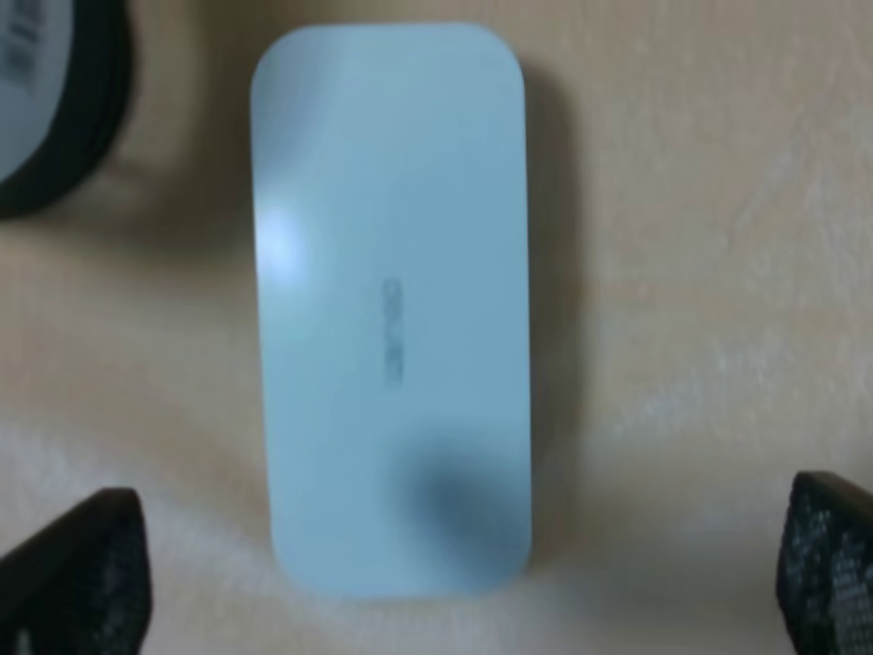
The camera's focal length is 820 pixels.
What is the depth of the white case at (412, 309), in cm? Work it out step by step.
Real size ≈ 6.0 cm
Endpoints: (259, 314), (526, 307)
Apparent size = √((526 − 259)² + (314 − 307)²) = 267 px
Depth = focal length × real size / apparent size = 820 × 6.0 / 267 = 18.4 cm
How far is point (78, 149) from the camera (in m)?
0.195
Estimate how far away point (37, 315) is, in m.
0.207
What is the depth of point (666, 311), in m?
0.202
